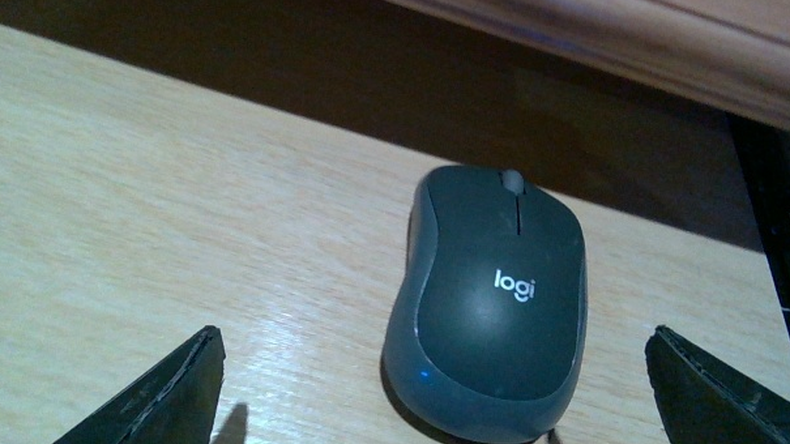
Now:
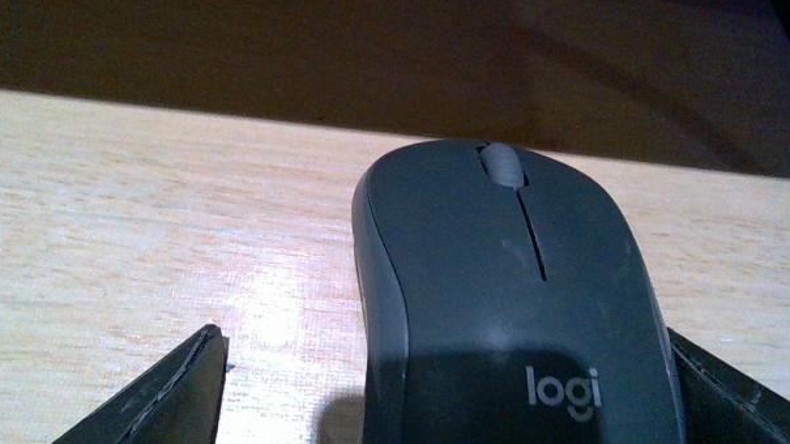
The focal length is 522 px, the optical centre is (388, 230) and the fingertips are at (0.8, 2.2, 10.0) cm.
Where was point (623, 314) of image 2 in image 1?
[559, 263]
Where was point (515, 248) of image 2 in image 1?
[506, 218]
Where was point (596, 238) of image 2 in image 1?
[556, 228]
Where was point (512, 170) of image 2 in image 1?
[517, 184]
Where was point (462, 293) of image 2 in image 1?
[472, 231]
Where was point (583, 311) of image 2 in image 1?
[535, 252]
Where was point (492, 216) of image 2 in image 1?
[498, 201]
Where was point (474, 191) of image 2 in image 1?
[491, 189]
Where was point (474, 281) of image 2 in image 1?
[480, 227]
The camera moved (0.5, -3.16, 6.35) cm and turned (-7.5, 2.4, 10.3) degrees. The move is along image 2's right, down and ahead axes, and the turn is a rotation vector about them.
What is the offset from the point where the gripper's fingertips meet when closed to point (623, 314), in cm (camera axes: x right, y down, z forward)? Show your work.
Match in image 1: (559, 263)
Lens distortion: small
With the camera's turn undone = (559, 263) rotated by (7.5, -2.4, -10.3) degrees = (533, 166)
Disparity in y = 166 - 314 = -148 px
Pixels from centre = 166 - 230 = -64 px
Depth = (focal length * move down - pixels from centre * move ahead) / disparity = (522 * (-3.16) - (-64) * 6.35) / (-148) = (-1649.52 - (-406.4)) / (-148) = -1243.12 / (-148) = 8.4 cm
Right of the camera = (x - centre x) * depth / focal length = (623 - 388) * 8.4 / 522 = 3.8 cm
Down from the camera = (y - centre y) * depth / focal length = (314 - 230) * 8.4 / 522 = 1.4 cm
Offset = (right, down, depth) - fingertips = (3.8, 1.4, 8.4) - (0.8, 2.2, 10.0) = (3.0, -0.8, -1.6) cm
Between the fingers? maybe
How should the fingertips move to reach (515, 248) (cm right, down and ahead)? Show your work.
Match in image 1: (506, 218)
Lens distortion: small
With the camera's turn undone = (506, 218) rotated by (7.5, -2.4, -10.3) degrees = (475, 131)
Disparity in y = 131 - 248 = -117 px
Pixels from centre = 131 - 230 = -99 px
Depth = (focal length * move down - pixels from centre * move ahead) / disparity = (522 * (-3.16) - (-99) * 6.35) / (-117) = (-1649.52 - (-628.65)) / (-117) = -1020.87 / (-117) = 8.7 cm
Right of the camera = (x - centre x) * depth / focal length = (515 - 388) * 8.7 / 522 = 2.1 cm
Down from the camera = (y - centre y) * depth / focal length = (248 - 230) * 8.7 / 522 = 0.3 cm
Offset = (right, down, depth) - fingertips = (2.1, 0.3, 8.7) - (0.8, 2.2, 10.0) = (1.3, -1.9, -1.3) cm
Between the fingers? no
